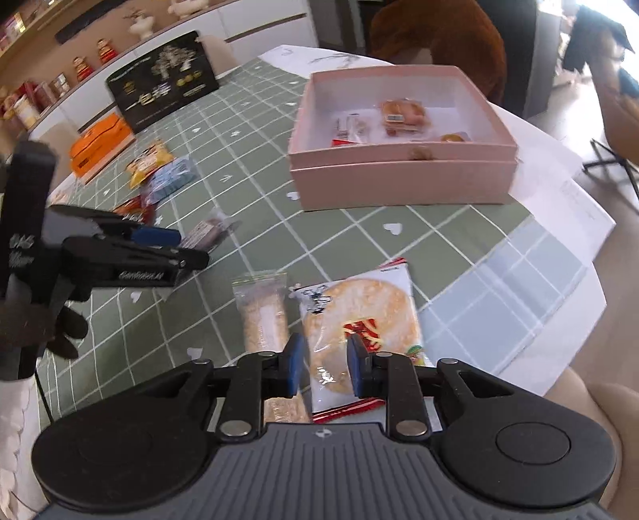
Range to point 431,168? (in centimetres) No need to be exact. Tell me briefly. From the lens, point 431,168 is about 22 cm away.
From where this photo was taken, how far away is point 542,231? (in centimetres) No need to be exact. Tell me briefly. Along the camera's viewing axis, point 542,231 is 22 cm out.
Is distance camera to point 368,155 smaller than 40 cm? yes
